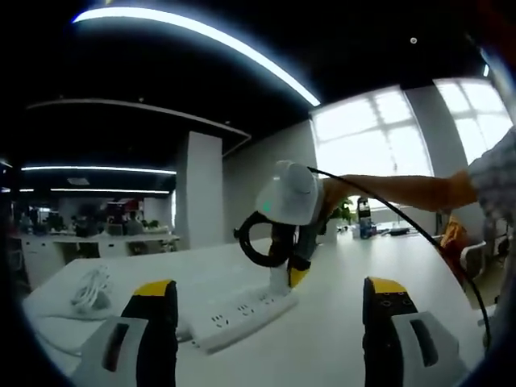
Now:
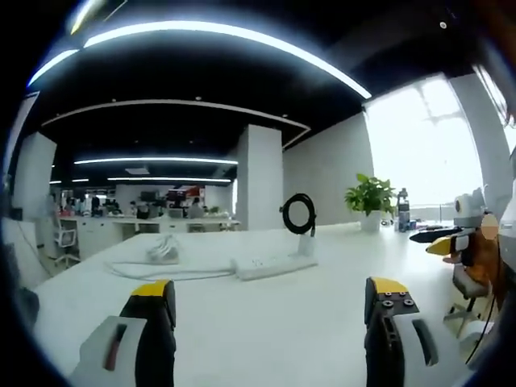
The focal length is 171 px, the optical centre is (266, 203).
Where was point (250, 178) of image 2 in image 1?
[189, 189]
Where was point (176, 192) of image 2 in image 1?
[115, 205]
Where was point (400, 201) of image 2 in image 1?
[360, 208]
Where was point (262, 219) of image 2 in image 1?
[203, 233]
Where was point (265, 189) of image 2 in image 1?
[205, 201]
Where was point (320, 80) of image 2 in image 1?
[270, 86]
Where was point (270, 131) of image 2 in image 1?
[210, 139]
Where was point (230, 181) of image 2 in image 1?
[169, 192]
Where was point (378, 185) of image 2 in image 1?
hidden
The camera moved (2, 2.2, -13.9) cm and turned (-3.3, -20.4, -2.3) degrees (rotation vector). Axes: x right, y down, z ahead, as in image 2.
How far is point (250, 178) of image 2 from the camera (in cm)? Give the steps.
In image 1: (189, 189)
Lens distortion: too large to triangulate
Depth by eye ≈ 293.0 cm
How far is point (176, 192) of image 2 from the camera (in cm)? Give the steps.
In image 1: (115, 205)
Lens distortion: too large to triangulate
Depth by eye ≈ 447.0 cm
